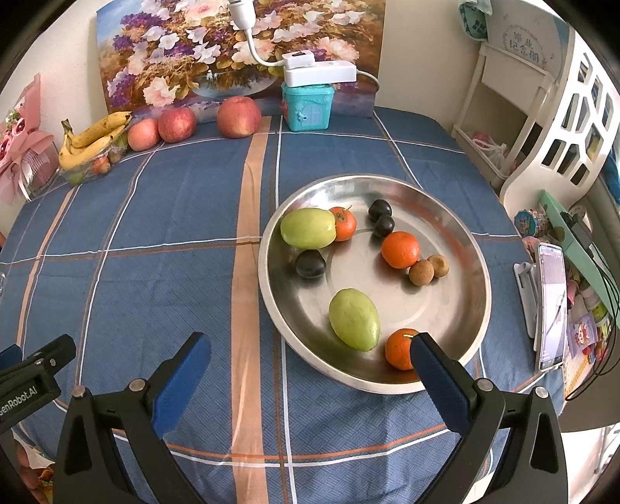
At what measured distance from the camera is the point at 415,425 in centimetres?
15.1

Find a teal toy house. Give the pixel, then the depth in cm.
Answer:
(307, 107), 32.1 cm

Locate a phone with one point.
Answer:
(550, 306)

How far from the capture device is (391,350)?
0.570ft

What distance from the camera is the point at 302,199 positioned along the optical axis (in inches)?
9.32

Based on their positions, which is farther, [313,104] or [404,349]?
[313,104]

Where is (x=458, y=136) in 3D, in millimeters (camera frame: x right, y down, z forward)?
(378, -329, 448)

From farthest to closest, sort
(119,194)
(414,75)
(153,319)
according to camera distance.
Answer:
(414,75) → (119,194) → (153,319)

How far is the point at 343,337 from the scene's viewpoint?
17.6 centimetres

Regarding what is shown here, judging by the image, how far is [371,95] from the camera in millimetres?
371

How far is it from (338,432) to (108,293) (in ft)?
0.904

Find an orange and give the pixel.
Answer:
[399,349]

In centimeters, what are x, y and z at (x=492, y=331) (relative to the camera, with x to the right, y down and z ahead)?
(20.2, 7.2, 19.9)

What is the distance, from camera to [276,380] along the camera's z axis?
17.5 cm

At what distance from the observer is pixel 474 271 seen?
8.22 inches

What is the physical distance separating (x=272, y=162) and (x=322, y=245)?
0.539 feet

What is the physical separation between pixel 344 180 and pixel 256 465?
289 mm

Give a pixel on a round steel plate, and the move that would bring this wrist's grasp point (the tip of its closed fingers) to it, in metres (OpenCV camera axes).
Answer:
(465, 248), offset (0.173, -0.056, 0.094)

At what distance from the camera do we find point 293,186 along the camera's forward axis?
278 millimetres

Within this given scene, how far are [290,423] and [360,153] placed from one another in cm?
35.3
